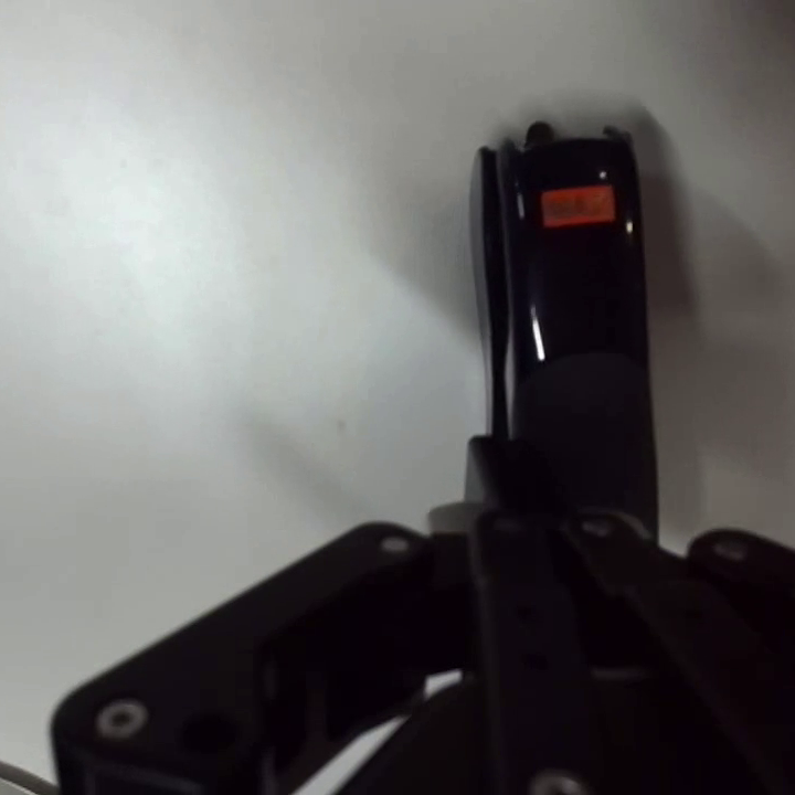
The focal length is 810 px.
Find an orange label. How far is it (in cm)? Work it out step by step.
Pixel: (572, 205)
Endpoints: (541, 209), (614, 203)
Span in pixels = √((614 - 541)² + (209 - 203)²) = 73 px
True span ≈ 1.6 cm
Distance from the camera = focal length × true span / span in pixels = 810 × 1.6 / 73 = 17.8 cm
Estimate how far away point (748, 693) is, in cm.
8.4
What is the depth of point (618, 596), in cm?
10.6
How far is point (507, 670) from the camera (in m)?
0.09
